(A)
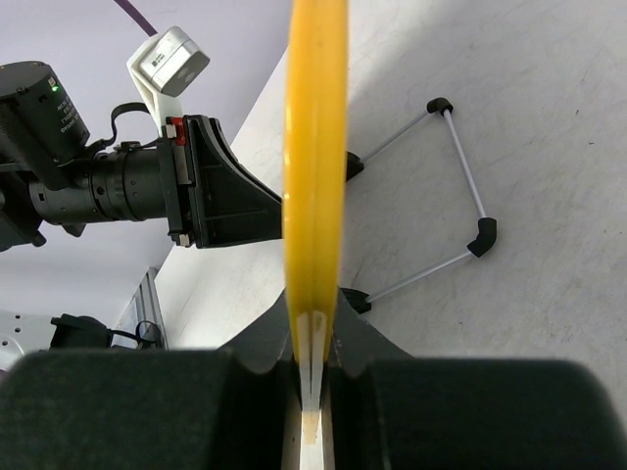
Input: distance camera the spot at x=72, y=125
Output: The depth is 10.4 in.
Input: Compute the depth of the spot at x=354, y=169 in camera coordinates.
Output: I'd say 14.8 in.
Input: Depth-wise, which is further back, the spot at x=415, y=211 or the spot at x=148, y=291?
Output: The spot at x=148, y=291 sits farther back.
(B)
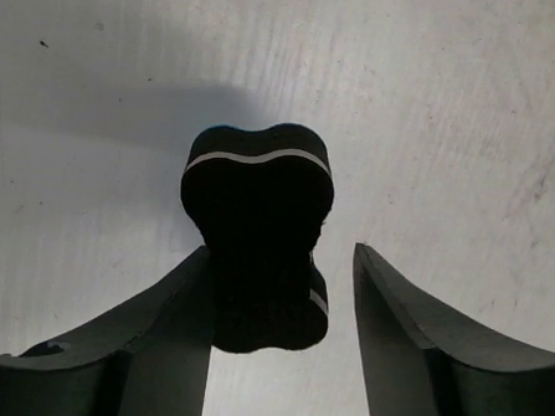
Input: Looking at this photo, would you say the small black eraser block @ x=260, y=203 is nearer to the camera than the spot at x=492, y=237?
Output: yes
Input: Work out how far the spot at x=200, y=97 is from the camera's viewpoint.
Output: The spot at x=200, y=97 sits about 6.3 in away.
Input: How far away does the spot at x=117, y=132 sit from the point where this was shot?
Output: Close to 6.2 in.
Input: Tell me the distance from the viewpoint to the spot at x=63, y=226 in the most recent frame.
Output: It's roughly 6.5 in from the lens.
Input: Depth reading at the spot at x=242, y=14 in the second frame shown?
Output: Depth: 6.1 in.
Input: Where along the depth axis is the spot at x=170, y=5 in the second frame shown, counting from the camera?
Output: Close to 5.8 in.
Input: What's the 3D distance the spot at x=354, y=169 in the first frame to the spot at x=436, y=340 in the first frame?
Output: I'd say 7.6 in.
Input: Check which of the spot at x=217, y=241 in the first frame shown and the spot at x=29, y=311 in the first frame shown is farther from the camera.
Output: The spot at x=29, y=311 in the first frame shown is farther.
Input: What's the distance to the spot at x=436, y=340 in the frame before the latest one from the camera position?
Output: About 9.4 in from the camera.
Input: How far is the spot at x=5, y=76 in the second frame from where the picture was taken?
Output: I'd estimate 5.6 in.
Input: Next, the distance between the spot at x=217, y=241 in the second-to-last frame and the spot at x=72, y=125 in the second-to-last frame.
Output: ~5.0 in
